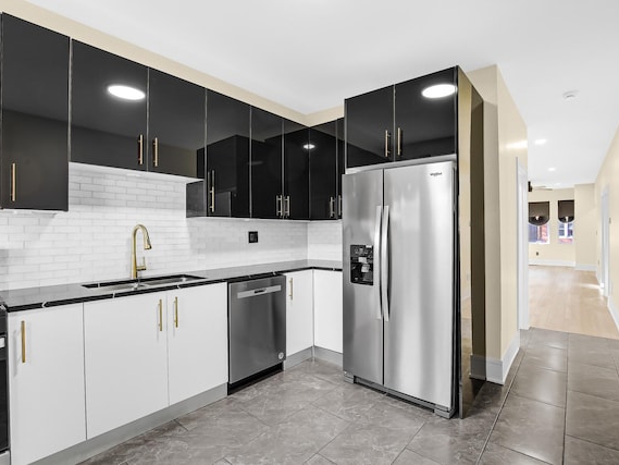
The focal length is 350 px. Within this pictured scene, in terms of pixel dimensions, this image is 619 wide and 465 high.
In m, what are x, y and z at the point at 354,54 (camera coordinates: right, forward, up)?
(0.38, 2.92, 1.49)

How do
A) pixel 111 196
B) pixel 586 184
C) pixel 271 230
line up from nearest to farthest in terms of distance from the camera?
pixel 111 196
pixel 271 230
pixel 586 184

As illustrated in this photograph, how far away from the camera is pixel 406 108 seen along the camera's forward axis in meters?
2.77

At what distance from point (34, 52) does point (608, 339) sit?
616cm

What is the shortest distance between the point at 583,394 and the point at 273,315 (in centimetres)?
267

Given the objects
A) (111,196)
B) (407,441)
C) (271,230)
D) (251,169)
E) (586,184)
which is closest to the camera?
(407,441)

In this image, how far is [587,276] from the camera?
9.57m

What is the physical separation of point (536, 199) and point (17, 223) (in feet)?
47.6

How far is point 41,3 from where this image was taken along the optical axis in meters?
2.34

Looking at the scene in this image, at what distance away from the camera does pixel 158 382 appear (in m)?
2.37

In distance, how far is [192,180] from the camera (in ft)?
9.79

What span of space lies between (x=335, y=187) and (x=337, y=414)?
2171mm

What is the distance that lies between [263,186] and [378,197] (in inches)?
48.2

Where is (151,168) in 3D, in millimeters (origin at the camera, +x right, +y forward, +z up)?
(-1160, 2606, 473)

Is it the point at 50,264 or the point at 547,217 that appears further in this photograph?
the point at 547,217

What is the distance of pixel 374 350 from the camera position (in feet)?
9.38

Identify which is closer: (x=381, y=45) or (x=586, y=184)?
(x=381, y=45)

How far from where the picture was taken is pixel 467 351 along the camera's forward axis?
259 cm

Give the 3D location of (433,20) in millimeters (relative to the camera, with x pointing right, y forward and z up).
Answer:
(859, 2395, 1468)

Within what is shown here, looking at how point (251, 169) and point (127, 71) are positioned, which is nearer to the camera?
point (127, 71)

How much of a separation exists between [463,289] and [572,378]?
1683 millimetres

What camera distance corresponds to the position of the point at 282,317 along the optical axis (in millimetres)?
3280

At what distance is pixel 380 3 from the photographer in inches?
88.3
